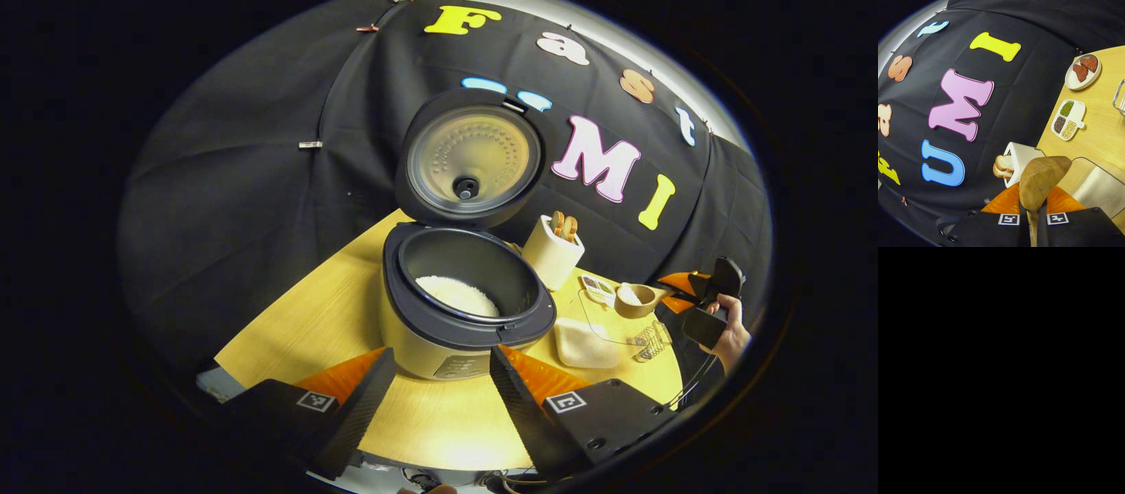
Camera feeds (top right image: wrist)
Q: What is the distance between the camera and the cream chopstick holder seen at (1019, 157)?
A: around 402 mm
Q: What depth does the camera see the wooden spoon seen at (1041, 181) at?
A: around 79 mm
Q: Guess how far the spot at pixel (1082, 103) is from the lens.
A: around 375 mm
Q: At what distance from the camera does the spot at pixel (1096, 204) appear?
A: around 173 mm
Q: Depth-wise, the spot at pixel (1073, 126) or the spot at pixel (946, 72): which comes first?
A: the spot at pixel (1073, 126)
